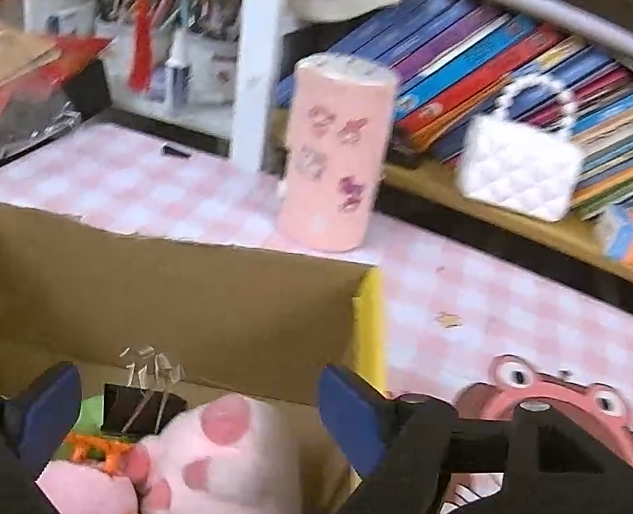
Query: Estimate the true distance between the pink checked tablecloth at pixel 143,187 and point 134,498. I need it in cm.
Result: 38.3 cm
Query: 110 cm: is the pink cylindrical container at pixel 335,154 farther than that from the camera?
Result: no
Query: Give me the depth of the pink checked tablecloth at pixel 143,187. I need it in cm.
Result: 55.1 cm
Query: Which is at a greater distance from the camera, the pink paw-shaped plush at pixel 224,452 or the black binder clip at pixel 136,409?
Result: the black binder clip
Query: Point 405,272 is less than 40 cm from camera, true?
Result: no
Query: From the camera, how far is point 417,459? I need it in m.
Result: 0.078 m
